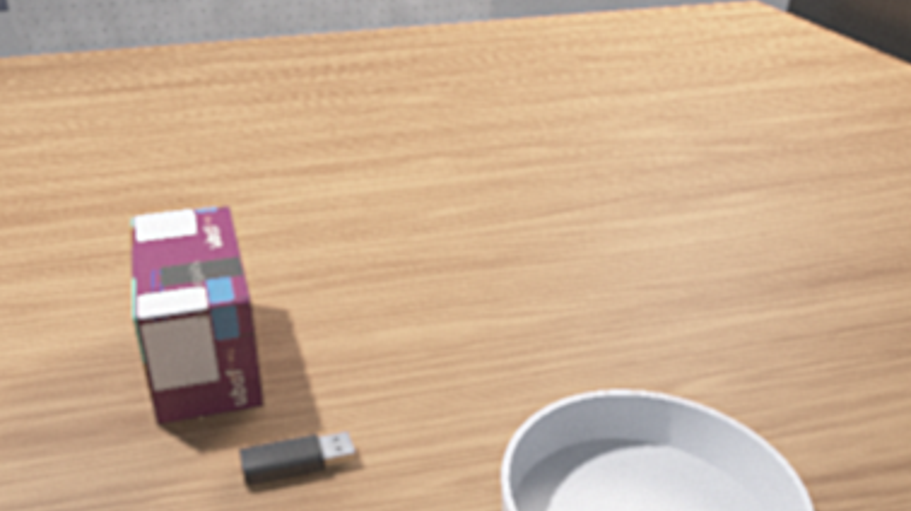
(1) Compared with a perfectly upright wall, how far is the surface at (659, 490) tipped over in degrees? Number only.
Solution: 90
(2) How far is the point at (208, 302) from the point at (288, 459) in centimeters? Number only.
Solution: 6.6
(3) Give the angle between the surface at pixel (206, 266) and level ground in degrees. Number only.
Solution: 0
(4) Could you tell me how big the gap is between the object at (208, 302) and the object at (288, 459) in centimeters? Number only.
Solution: 3.0
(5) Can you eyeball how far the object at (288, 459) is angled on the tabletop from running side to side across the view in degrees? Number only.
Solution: 19
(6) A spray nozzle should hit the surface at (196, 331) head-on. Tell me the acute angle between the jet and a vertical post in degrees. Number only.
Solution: 90
